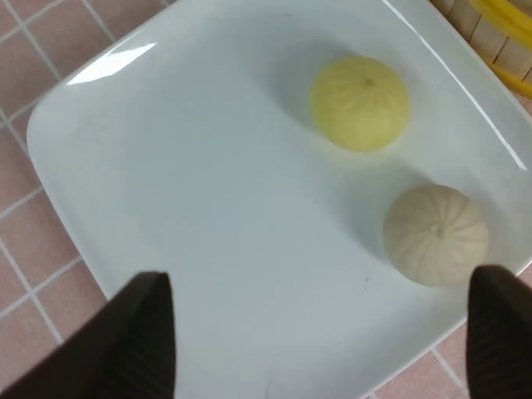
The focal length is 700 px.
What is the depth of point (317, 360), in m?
0.378
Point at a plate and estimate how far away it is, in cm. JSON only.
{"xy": [204, 190], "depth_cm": 41.1}
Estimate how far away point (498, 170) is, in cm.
39.7
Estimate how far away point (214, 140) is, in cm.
42.0
